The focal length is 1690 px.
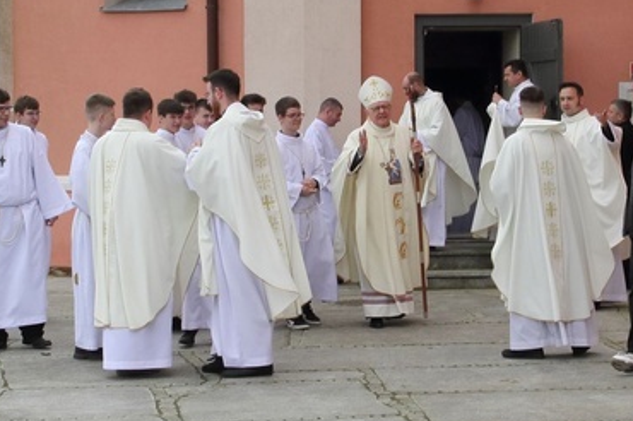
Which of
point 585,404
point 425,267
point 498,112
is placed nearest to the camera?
point 585,404

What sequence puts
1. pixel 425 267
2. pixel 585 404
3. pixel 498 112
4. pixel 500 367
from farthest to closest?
pixel 498 112, pixel 425 267, pixel 500 367, pixel 585 404

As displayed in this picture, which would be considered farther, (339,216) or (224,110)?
(339,216)

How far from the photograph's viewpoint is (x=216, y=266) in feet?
35.4

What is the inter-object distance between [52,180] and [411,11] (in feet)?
19.2

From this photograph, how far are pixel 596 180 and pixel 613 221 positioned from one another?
39 cm

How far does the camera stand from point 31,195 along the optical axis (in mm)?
12657

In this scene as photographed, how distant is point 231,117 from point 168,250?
96 cm

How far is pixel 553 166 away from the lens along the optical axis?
37.8 ft

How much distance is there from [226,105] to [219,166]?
49cm

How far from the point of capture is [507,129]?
17050mm

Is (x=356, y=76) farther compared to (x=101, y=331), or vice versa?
(x=356, y=76)

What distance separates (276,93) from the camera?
1745 cm

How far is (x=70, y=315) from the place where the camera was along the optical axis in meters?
14.9

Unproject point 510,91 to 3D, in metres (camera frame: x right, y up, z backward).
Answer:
(1.89, 1.16, -16.44)

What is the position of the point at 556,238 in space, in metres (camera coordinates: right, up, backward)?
(1.62, -0.19, -11.38)

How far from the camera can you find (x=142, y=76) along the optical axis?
18593mm

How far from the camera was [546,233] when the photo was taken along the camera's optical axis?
1136 cm

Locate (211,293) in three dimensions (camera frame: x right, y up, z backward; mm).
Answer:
(-661, -522, -10704)

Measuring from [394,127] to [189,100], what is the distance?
171 cm

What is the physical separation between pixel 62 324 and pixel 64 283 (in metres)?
3.96

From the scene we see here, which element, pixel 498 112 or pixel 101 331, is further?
pixel 498 112

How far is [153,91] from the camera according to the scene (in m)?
18.6
